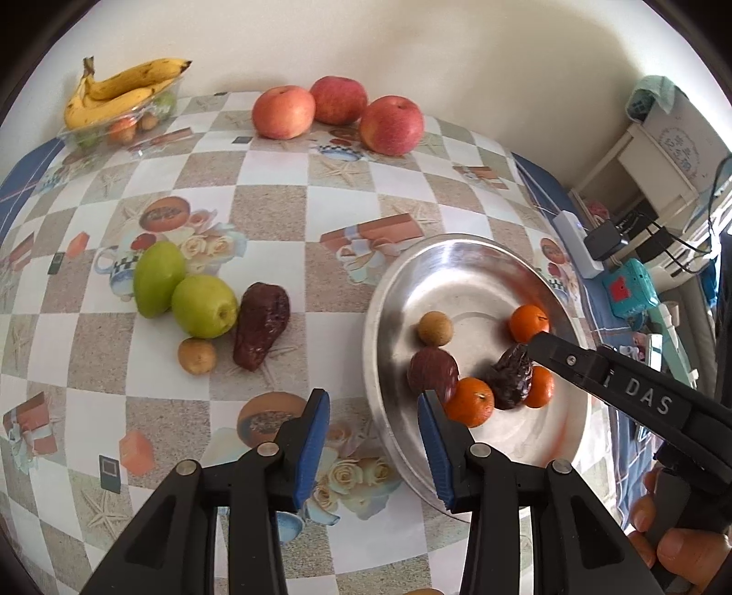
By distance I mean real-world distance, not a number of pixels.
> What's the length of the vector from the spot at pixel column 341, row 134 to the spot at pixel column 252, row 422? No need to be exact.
Estimated: 34 centimeters.
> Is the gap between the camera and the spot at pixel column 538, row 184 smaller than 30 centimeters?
No
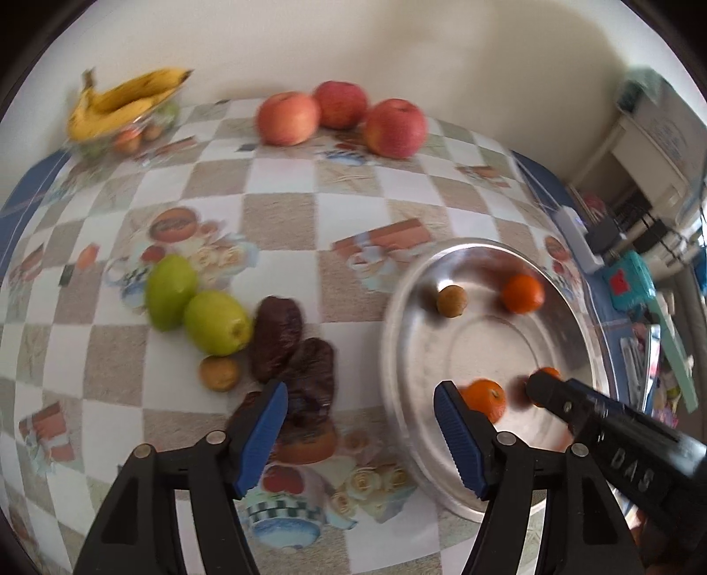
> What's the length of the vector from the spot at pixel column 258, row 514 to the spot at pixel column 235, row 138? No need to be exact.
Estimated: 37 centimeters.
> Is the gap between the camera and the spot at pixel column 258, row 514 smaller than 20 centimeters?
Yes
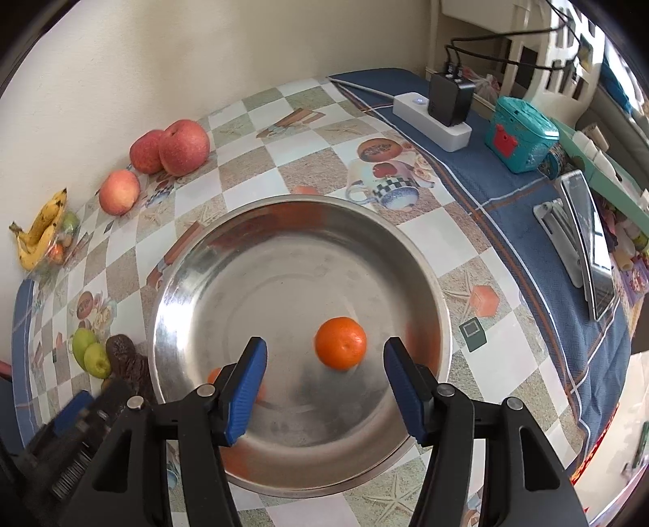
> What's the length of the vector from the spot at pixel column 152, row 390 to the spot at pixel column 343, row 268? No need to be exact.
Estimated: 21 centimeters.
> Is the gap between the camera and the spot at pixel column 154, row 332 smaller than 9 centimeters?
No
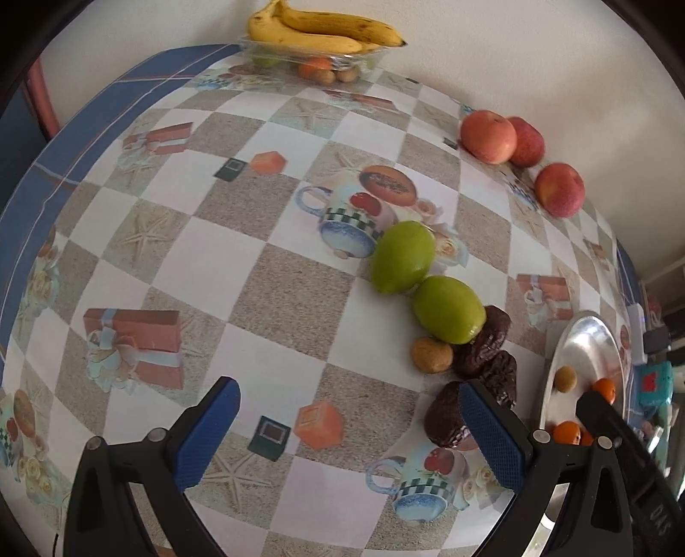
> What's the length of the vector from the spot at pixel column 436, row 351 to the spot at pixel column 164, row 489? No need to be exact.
Estimated: 15 centimeters.
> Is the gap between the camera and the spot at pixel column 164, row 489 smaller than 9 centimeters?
Yes
